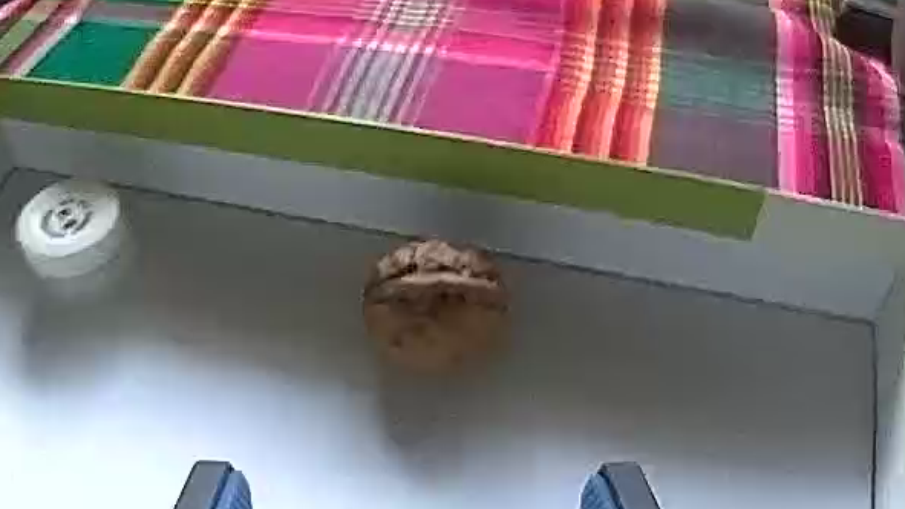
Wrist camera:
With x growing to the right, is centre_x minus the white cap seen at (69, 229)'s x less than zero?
No
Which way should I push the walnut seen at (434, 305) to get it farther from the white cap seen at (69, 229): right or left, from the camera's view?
Right
